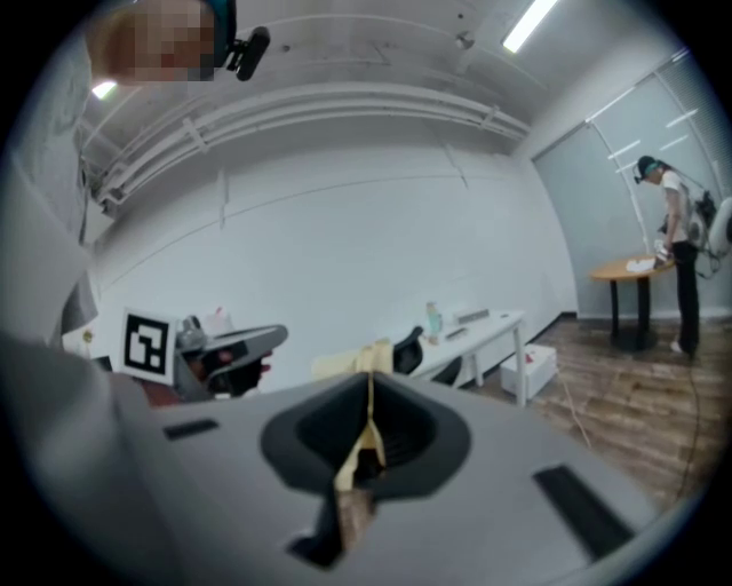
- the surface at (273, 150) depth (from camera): 53.7 inches.
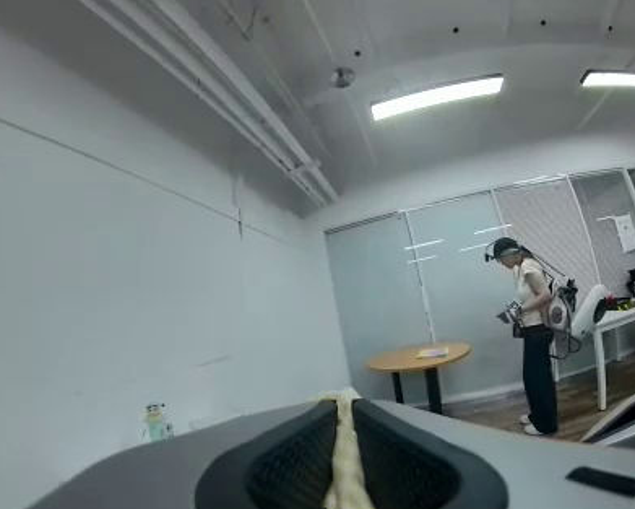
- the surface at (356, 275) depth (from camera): 117.6 inches.
